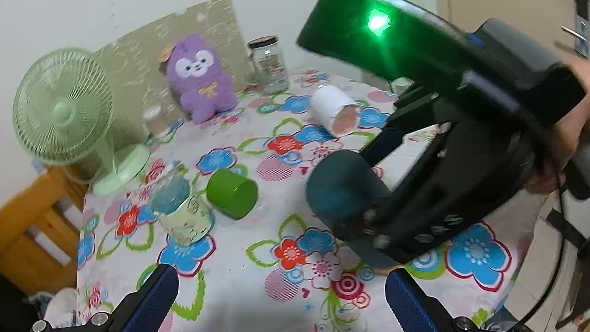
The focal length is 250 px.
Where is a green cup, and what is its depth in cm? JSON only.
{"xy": [231, 192], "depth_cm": 29.3}
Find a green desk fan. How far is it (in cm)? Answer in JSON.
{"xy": [70, 129], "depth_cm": 31.8}
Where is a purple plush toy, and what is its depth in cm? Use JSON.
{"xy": [195, 73], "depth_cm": 51.1}
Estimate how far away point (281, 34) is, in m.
0.65
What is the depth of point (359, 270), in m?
0.23
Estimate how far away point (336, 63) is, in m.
0.81
